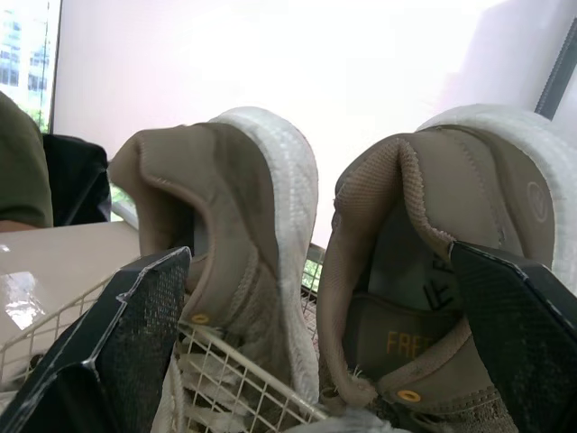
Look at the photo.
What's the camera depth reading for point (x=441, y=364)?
10.4 centimeters
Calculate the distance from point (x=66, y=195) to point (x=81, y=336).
88.5 centimeters
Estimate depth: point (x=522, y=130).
13.5 centimeters
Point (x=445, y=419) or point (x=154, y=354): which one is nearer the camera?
point (x=154, y=354)
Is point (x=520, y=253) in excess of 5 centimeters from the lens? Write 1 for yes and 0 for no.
1
